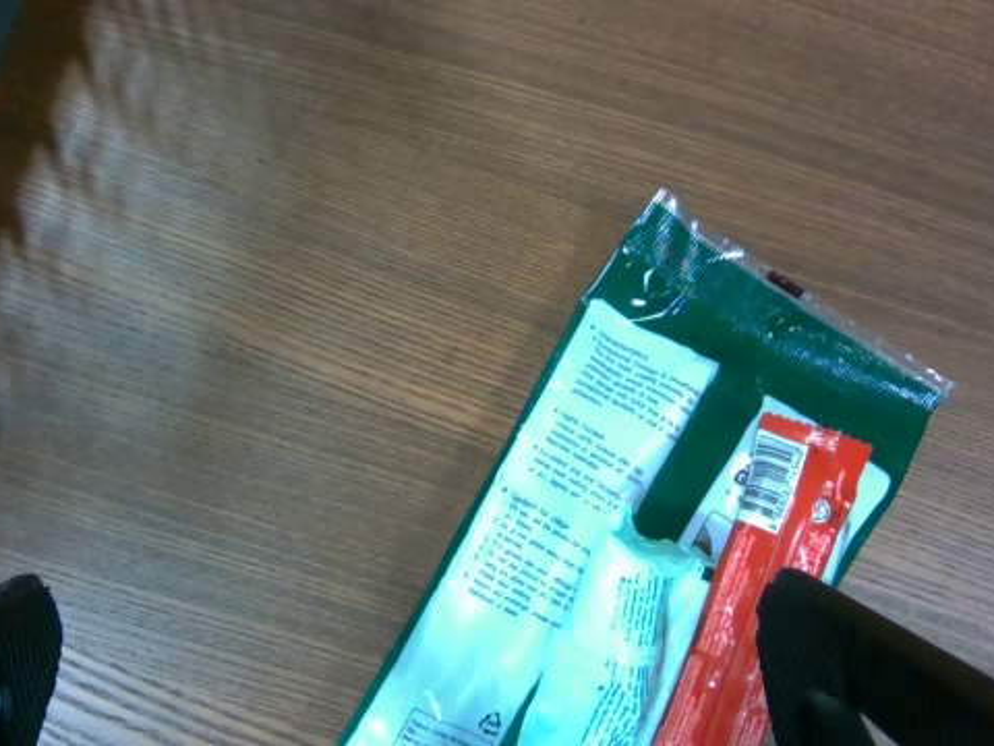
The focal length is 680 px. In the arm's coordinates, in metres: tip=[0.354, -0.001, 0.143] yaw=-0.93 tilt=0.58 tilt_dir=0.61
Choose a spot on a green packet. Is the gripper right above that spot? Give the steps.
Green packet: at (705, 345)
Where the gripper would land: (401, 519)
Offset right in the image ≈ 0.111 m
Offset up in the image ≈ 0.065 m
Image right, in the arm's axes = (cos(yaw), sin(yaw)) = (cos(-0.93), sin(-0.93)) = (0.598, -0.802)
Image up, in the arm's axes = (-sin(yaw), cos(yaw)) = (0.802, 0.598)
Move = offset right · image right + offset up · image up = 0.111 · (0.598, -0.802) + 0.065 · (0.802, 0.598) = (0.119, -0.050) m
New position = tip + move = (0.354, -0.001) + (0.119, -0.050) = (0.473, -0.051) m
Length of the move = √(0.119² + (-0.050)²) = 0.129 m
Lined up (within 0.02 m)? 0.129 ≥ 0.02, so no
